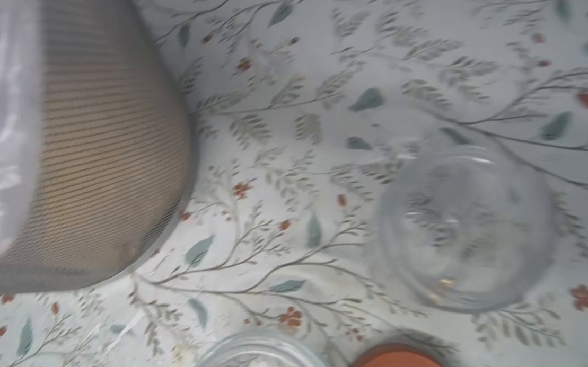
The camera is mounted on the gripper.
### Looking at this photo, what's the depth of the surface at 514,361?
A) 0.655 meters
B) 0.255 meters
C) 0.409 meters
B)

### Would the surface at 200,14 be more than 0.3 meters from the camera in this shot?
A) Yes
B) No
A)

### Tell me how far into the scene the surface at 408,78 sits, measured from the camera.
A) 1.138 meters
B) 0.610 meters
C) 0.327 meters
C)

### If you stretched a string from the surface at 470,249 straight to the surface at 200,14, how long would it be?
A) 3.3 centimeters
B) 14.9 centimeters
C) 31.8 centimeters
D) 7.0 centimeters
C)

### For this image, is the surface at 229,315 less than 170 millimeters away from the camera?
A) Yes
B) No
B)

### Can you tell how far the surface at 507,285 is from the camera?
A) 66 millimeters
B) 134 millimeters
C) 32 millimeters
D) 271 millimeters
D)

